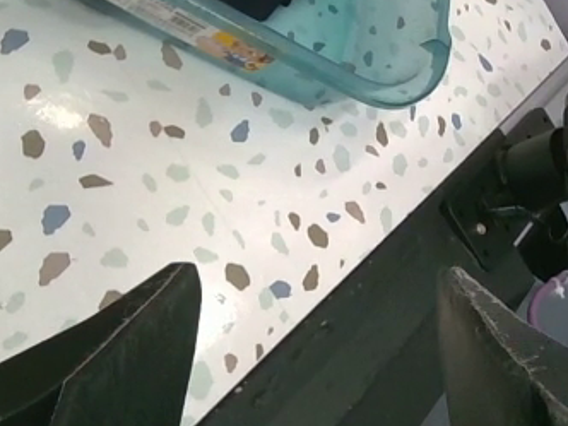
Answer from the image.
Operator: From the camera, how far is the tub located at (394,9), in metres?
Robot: 0.56 metres.
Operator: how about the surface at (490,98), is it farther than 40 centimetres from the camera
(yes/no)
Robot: Yes.
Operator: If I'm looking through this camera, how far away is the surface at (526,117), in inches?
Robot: Roughly 25 inches from the viewpoint.
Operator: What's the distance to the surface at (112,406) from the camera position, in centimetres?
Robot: It's 10 centimetres away.
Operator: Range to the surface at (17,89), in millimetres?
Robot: I'd estimate 377 millimetres.
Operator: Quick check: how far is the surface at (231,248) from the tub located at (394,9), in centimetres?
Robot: 27 centimetres or so.
